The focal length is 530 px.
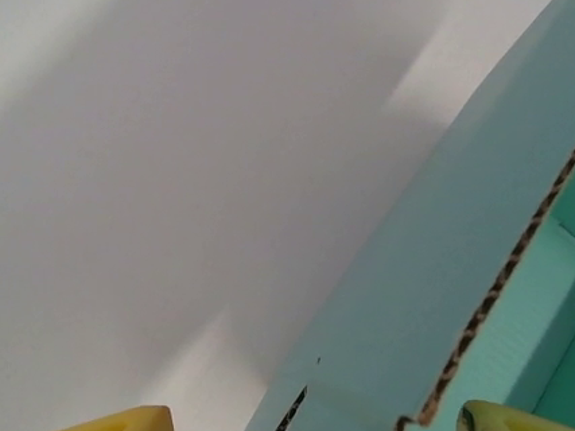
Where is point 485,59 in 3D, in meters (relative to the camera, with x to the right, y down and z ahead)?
(0.104, -0.081, 0.274)

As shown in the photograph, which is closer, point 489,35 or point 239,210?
point 239,210

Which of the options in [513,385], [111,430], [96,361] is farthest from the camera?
[513,385]

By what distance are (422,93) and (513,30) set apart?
70mm

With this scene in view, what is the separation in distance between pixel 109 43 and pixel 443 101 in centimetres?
16.1

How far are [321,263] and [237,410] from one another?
2.79 inches

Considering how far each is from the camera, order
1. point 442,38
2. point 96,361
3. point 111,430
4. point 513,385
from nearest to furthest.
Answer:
point 111,430 → point 96,361 → point 513,385 → point 442,38

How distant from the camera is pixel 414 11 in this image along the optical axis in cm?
27.5

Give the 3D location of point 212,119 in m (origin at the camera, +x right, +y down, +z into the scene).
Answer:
(-0.034, -0.043, 0.243)

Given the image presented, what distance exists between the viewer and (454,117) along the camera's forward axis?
0.263 m

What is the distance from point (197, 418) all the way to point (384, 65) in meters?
0.186

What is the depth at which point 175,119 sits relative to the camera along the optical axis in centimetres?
24.0

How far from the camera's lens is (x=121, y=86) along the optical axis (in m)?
0.240

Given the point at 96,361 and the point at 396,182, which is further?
the point at 396,182

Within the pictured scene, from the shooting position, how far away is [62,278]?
0.216 metres

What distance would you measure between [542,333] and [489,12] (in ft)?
0.557

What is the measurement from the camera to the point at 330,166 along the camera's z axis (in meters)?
0.246

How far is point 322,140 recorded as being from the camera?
24.9 cm

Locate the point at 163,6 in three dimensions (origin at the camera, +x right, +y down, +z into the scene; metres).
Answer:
(-0.058, -0.098, 0.254)

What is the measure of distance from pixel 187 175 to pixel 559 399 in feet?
0.632

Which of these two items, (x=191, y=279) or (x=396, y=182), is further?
(x=396, y=182)

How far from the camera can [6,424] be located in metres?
0.199

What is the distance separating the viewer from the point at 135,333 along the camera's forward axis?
214mm
